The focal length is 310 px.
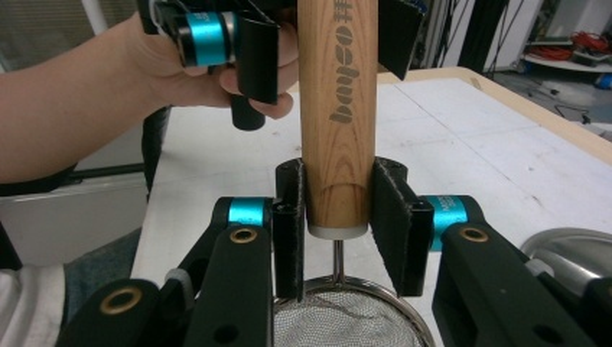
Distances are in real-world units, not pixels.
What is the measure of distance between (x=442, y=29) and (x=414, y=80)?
77.4cm

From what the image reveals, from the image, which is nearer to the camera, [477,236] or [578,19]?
[477,236]

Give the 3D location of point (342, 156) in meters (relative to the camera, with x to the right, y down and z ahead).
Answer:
(0.010, -0.004, 0.086)

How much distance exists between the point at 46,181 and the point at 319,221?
1.137 feet

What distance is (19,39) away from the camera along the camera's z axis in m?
1.253

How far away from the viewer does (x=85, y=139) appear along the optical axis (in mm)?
275

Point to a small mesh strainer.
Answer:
(339, 321)

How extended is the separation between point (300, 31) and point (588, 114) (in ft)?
8.946

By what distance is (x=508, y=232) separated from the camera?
0.277 m

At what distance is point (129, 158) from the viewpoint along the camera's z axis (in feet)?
5.227

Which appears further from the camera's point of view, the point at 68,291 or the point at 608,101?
the point at 608,101

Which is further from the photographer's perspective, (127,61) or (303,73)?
(127,61)

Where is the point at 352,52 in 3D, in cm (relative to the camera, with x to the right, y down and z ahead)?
(1.2, -3.1, 8.2)

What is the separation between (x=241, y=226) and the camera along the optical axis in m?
0.068

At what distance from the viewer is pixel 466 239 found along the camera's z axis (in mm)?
63

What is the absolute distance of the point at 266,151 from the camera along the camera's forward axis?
1.275ft

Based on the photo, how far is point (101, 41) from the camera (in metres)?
0.238

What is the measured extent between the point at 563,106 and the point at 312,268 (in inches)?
105.19
